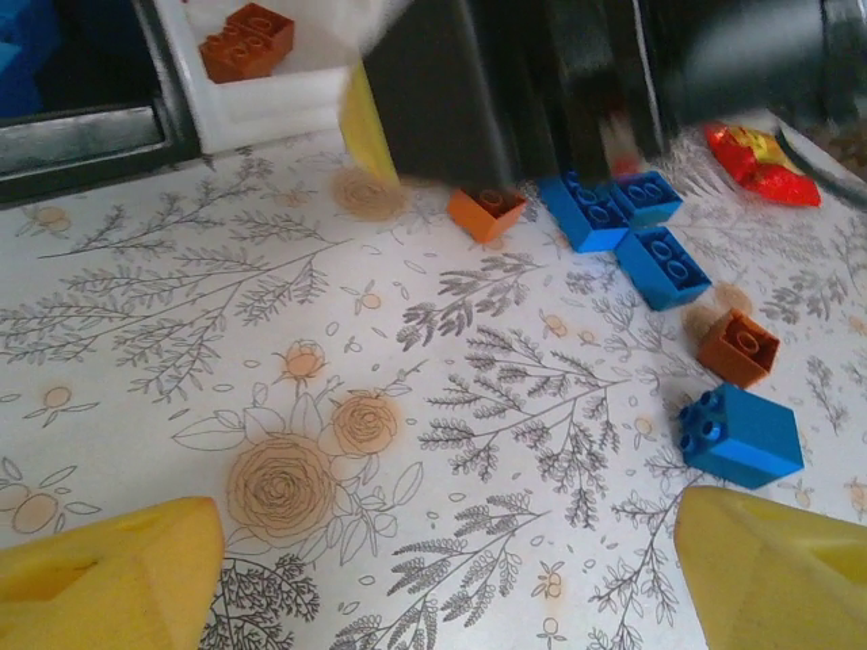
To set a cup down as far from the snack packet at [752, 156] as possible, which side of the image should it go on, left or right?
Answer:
left
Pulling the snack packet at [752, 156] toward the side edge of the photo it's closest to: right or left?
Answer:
right
